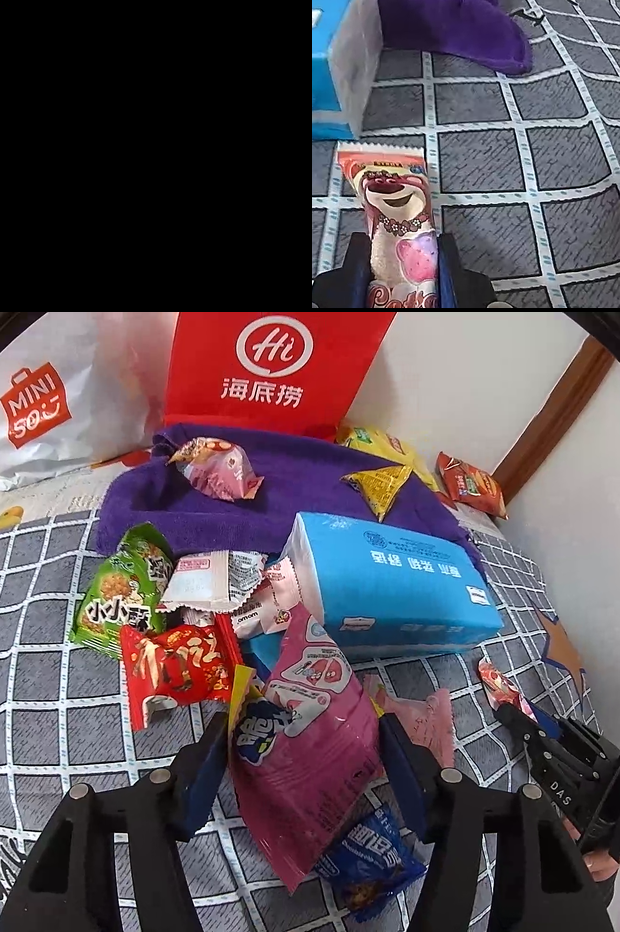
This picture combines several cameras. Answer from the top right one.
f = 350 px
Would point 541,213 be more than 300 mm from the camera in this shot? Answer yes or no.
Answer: No
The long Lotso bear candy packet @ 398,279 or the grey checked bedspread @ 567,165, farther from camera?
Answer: The grey checked bedspread
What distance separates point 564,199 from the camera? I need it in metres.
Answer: ~0.147 m
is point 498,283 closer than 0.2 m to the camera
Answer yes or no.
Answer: Yes
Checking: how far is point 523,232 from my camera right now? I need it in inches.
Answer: ~5.4 in
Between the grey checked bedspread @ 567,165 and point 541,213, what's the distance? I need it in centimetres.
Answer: ~2.8 cm
